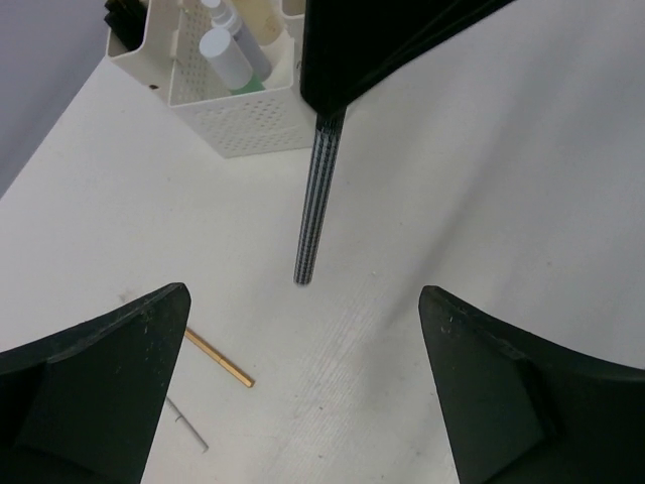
Depth to point [50, 367], please. In inches, please. Just the number.
2.9
Say the depth of point [440, 143]. In inches, please. Just the number.
15.0
From point [446, 100], how far is point [440, 143] in inches? Just the number.
1.9
What's the z-distance of point [436, 192] from the camera in inches? Just the number.
14.6
